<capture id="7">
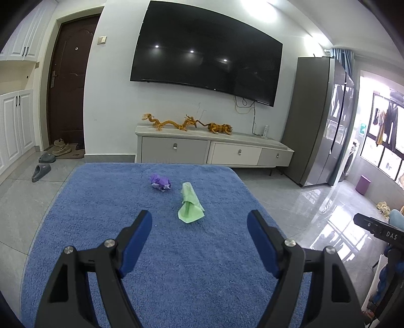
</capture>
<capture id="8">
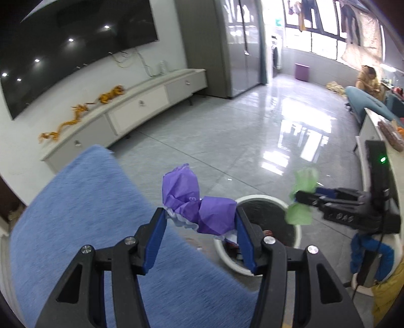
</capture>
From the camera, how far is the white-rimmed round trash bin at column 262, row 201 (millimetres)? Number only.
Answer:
455
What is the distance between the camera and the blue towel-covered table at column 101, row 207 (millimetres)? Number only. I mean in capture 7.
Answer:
313
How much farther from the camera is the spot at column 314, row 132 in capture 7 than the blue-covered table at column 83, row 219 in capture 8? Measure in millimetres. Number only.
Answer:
1210
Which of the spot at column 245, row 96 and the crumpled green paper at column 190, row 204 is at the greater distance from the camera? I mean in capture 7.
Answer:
spot at column 245, row 96
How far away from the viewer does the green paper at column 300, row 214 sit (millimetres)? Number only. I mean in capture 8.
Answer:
193
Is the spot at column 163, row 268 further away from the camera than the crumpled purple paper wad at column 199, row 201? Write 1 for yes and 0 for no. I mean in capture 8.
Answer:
1
